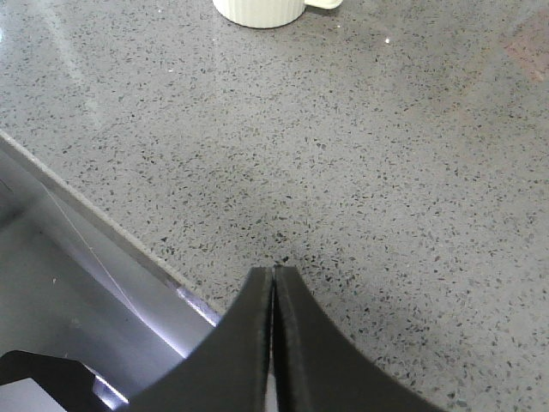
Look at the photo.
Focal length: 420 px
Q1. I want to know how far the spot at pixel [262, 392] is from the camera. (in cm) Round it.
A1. 7

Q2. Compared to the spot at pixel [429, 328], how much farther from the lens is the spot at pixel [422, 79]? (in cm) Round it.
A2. 9

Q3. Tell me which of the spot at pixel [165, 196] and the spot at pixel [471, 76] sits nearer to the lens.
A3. spot at pixel [165, 196]

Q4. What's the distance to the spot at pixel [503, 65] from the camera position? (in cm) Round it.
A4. 31

